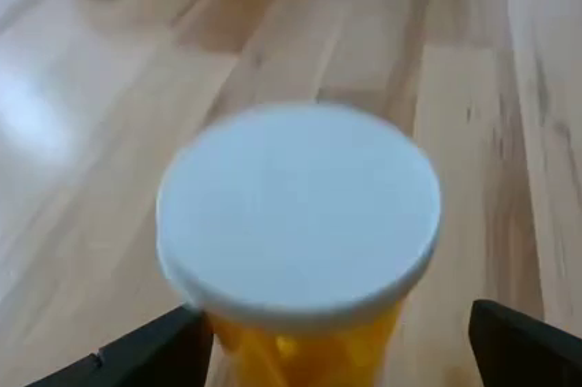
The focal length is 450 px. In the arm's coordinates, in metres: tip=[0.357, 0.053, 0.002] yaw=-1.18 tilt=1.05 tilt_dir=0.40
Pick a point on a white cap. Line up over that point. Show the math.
White cap: pixel (297, 212)
Going straight down, the gripper lands at: (352, 321)
Gap right in the picture ≈ -0.010 m
Gap up in the picture ≈ -0.010 m (as if seen from straight overhead; perspective puts the point's pixel above the landing spot)
Picture right, in the arm's axes = (cos(yaw), sin(yaw)) = (cos(-1.18), sin(-1.18)) = (0.381, -0.925)
Picture up, in the arm's axes = (-sin(yaw), cos(yaw)) = (0.925, 0.381)
Move = gap right · picture right + gap up · picture up = -0.010 · (0.381, -0.925) + (-0.010) · (0.925, 0.381) = (-0.013, 0.005) m
Target = tip + move = (0.357, 0.053) + (-0.013, 0.005) = (0.344, 0.058) m
Length of the move = √((-0.013)² + 0.005²) = 0.014 m
Lined up before moving (within 0.02 m)? 0.014 < 0.02, so yes
